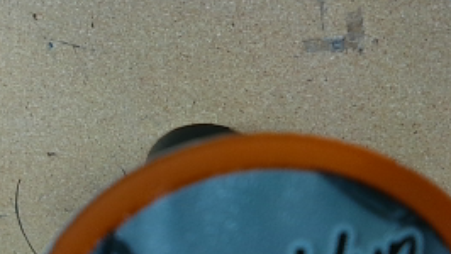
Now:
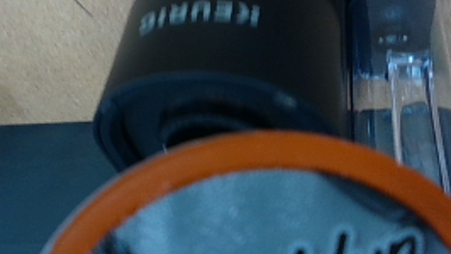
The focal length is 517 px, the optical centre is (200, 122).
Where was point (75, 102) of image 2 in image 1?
out of view
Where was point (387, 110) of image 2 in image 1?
out of view
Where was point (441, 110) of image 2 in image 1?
out of view
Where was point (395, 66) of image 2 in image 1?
out of view
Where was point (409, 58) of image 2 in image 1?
out of view
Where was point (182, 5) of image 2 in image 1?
out of view
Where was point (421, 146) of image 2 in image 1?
out of view
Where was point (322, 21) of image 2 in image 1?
out of view
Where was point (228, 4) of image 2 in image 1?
out of view
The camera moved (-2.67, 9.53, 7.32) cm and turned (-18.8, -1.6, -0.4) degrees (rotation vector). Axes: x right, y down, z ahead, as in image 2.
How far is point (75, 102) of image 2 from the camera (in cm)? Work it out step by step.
Match in image 1: out of view, so can't triangulate
Depth: about 71.8 cm
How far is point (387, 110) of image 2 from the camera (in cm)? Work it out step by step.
Match in image 1: out of view, so can't triangulate
Depth: about 34.1 cm
